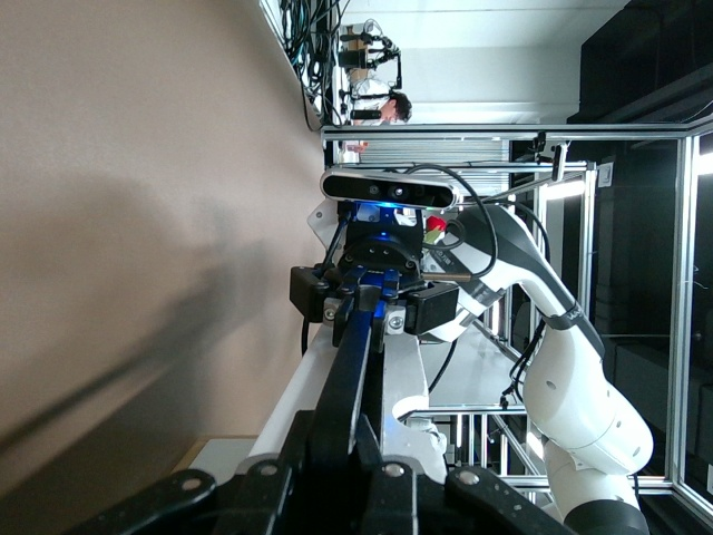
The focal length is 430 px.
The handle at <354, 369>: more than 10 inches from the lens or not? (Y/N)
N

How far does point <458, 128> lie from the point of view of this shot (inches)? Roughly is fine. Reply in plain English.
Point <458, 128> is at a depth of 53 inches.

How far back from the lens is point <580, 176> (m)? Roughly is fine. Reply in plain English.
Along the camera's viewing axis, point <580, 176> is 2.14 meters out.

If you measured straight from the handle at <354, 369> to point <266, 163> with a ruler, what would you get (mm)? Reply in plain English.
The direct distance between the handle at <354, 369> and point <266, 163> works out to 575 millimeters.

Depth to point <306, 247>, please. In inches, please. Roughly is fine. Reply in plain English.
Along the camera's viewing axis, point <306, 247> is 43 inches out.

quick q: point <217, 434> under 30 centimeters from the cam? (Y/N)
N

